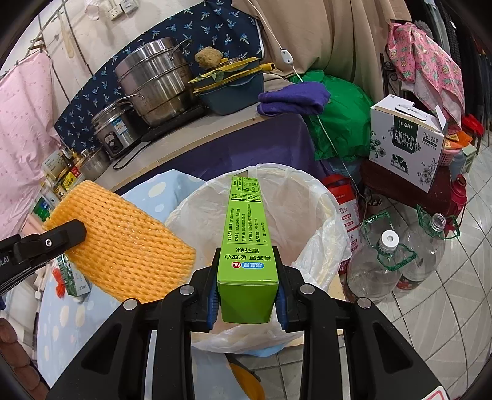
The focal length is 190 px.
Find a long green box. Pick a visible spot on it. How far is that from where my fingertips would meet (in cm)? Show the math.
Where the fingertips would meet: at (248, 259), depth ≈ 12.9 cm
Long green box: at (246, 275), depth ≈ 8.3 cm
Forward = object depth - fingertip depth = 8.3 - 12.9 = -4.6 cm
Right of the fingertips ≈ -0.1 cm
Down from the fingertips ≈ -0.5 cm
Distance = sqrt(forward^2 + right^2 + down^2) = sqrt((-4.6)^2 + (-0.1)^2 + (-0.5)^2) = 4.6 cm
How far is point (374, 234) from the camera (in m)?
0.509
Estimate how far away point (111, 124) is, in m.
0.638
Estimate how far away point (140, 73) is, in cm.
46.8
